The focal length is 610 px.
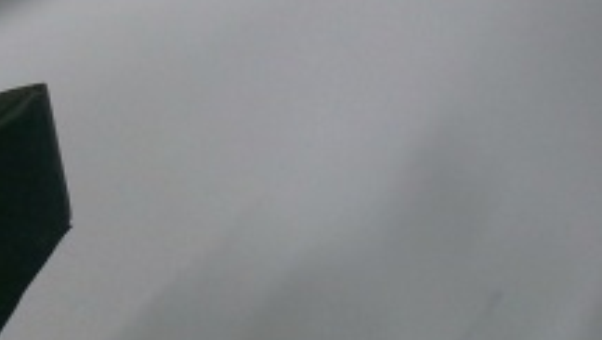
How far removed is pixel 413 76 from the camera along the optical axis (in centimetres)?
16.9

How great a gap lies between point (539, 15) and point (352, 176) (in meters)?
0.086

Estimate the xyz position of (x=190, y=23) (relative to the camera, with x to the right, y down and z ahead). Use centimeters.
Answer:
(-3.2, -4.3, 17.4)

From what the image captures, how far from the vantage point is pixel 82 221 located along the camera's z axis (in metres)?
0.141

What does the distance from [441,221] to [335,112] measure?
4.0cm

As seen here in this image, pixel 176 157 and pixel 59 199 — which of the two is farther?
pixel 176 157

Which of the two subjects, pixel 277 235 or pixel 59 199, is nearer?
pixel 59 199

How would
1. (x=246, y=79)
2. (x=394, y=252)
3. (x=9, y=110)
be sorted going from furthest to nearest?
(x=246, y=79)
(x=394, y=252)
(x=9, y=110)

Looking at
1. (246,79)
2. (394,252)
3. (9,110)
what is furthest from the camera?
(246,79)

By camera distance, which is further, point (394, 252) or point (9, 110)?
point (394, 252)

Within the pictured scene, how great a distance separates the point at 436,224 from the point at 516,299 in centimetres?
2.4

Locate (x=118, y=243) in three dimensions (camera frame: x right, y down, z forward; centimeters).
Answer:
(-4.1, 1.7, 13.9)

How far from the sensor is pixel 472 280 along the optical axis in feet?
0.458

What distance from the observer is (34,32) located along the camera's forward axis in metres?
0.168

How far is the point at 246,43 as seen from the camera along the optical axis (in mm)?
171

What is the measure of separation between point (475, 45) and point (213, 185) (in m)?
0.088

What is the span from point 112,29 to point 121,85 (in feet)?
0.067

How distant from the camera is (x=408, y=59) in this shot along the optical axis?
0.172m

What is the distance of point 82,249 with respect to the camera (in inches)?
5.42

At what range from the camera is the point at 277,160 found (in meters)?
0.152

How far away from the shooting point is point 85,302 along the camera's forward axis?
0.434ft

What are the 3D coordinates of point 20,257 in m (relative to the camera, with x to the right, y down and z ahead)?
(-0.039, 0.012, 0.085)

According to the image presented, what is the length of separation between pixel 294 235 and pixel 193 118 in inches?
1.63
